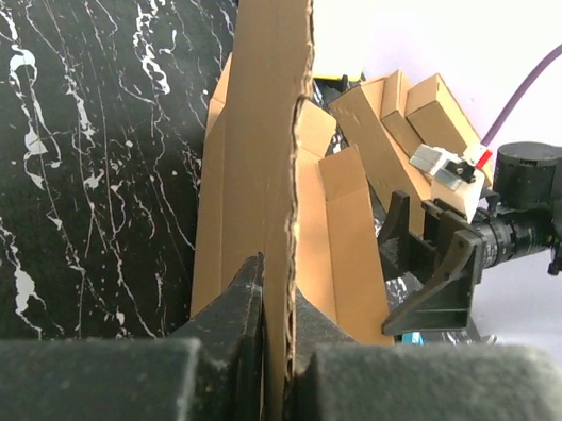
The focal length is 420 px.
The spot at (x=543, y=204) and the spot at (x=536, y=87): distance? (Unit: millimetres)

Roughly 429 millimetres in a straight line.

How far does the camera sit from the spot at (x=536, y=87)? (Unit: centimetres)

The camera is 73.3 centimetres from the spot at (x=536, y=87).

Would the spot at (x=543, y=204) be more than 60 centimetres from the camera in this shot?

no

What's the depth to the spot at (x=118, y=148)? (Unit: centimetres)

Approximately 35.8 centimetres.

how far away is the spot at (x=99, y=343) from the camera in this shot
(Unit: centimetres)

It's 3.4 centimetres away.

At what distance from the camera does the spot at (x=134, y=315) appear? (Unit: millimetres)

Approximately 312 millimetres.

